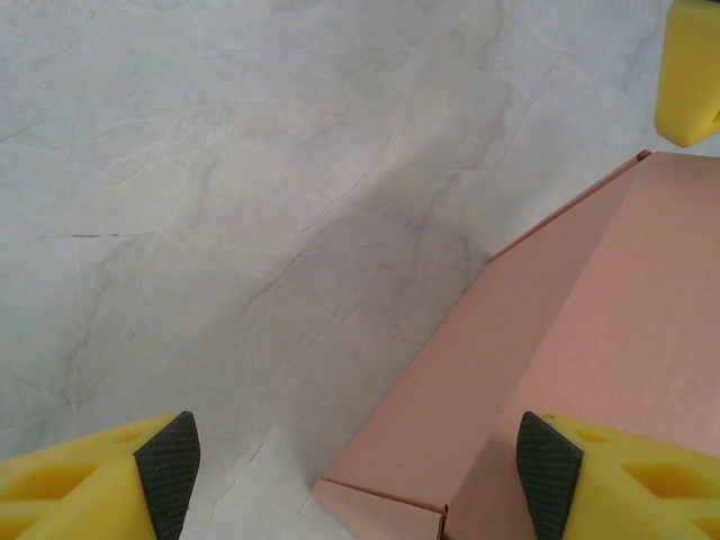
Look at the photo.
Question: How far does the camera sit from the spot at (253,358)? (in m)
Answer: 0.188 metres

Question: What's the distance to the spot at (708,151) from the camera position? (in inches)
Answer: 14.2 inches

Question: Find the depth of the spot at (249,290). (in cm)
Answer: 19.9 centimetres

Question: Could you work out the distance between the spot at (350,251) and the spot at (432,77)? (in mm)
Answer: 147 millimetres

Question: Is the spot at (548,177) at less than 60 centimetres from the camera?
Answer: Yes

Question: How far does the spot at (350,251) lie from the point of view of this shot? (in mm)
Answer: 222 millimetres

